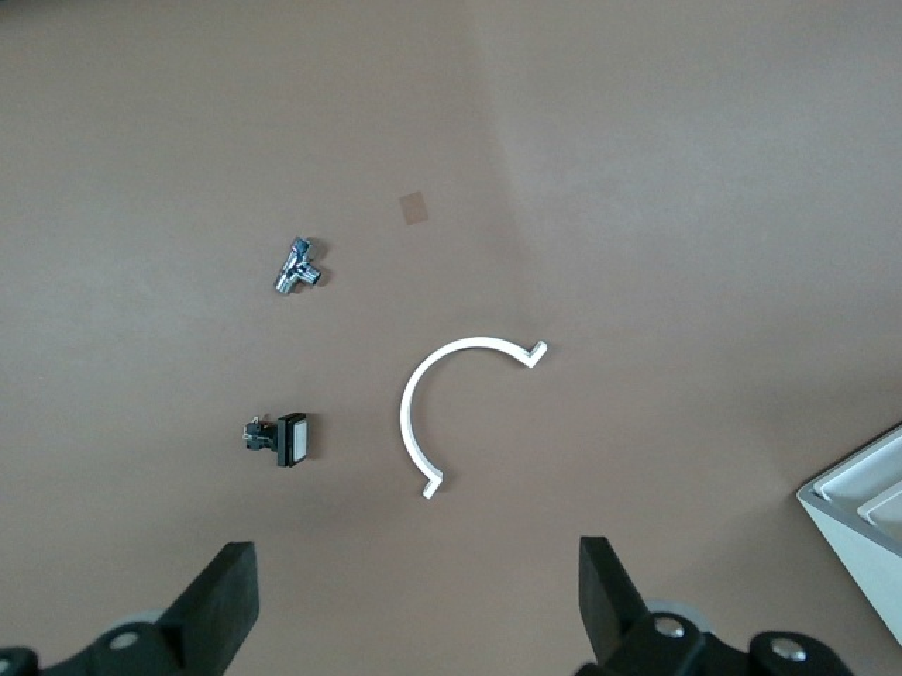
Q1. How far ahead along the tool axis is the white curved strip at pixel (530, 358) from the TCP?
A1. ~0.384 metres

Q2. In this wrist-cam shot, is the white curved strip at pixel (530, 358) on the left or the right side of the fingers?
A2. right

